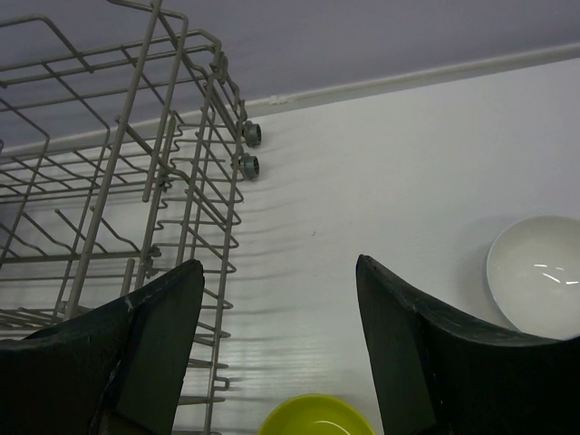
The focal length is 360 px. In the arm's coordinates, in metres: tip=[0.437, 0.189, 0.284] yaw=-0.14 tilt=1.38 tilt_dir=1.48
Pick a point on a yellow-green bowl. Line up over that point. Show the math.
Yellow-green bowl: pixel (309, 414)
Spot straight below the gripper: (347, 354)
Offset right in the picture ≈ -0.037 m
Offset up in the picture ≈ -0.054 m
Picture right, in the arm's axes = (cos(yaw), sin(yaw)) = (cos(-0.14), sin(-0.14)) = (0.990, -0.140)
Picture up, in the arm's axes = (-sin(yaw), cos(yaw)) = (0.140, 0.990)
Move = offset right · picture right + offset up · picture up = -0.037 · (0.990, -0.140) + (-0.054) · (0.140, 0.990) = (-0.044, -0.048) m
Goal = tip + move = (0.437, 0.189) + (-0.044, -0.048) = (0.393, 0.141) m
Distance to move = √((-0.044)² + (-0.048)²) = 0.065 m
Lined up before the move (within 0.02 m)? 0.065 ≥ 0.02, so no
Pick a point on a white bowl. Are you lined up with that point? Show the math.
White bowl: pixel (532, 271)
Spot straight below the gripper: (347, 354)
Offset right in the picture ≈ 0.187 m
Offset up in the picture ≈ 0.068 m
Picture right, in the arm's axes = (cos(yaw), sin(yaw)) = (cos(-0.14), sin(-0.14)) = (0.990, -0.140)
Picture up, in the arm's axes = (-sin(yaw), cos(yaw)) = (0.140, 0.990)
Move = offset right · picture right + offset up · picture up = 0.187 · (0.990, -0.140) + 0.068 · (0.140, 0.990) = (0.195, 0.041) m
Goal = tip + move = (0.437, 0.189) + (0.195, 0.041) = (0.632, 0.230) m
Distance to move = √(0.195² + 0.041²) = 0.199 m
Lined up (within 0.02 m)? 0.199 ≥ 0.02, so no
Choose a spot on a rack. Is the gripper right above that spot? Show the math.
Rack: pixel (53, 256)
Spot straight below the gripper: (347, 354)
Offset right in the picture ≈ -0.370 m
Offset up in the picture ≈ 0.131 m
Picture right, in the arm's axes = (cos(yaw), sin(yaw)) = (cos(-0.14), sin(-0.14)) = (0.990, -0.140)
Picture up, in the arm's axes = (-sin(yaw), cos(yaw)) = (0.140, 0.990)
Move = offset right · picture right + offset up · picture up = -0.370 · (0.990, -0.140) + 0.131 · (0.140, 0.990) = (-0.348, 0.181) m
Goal = tip + move = (0.437, 0.189) + (-0.348, 0.181) = (0.089, 0.370) m
Distance to move = √((-0.348)² + 0.181²) = 0.392 m
Lined up (within 0.02 m)? 0.392 ≥ 0.02, so no
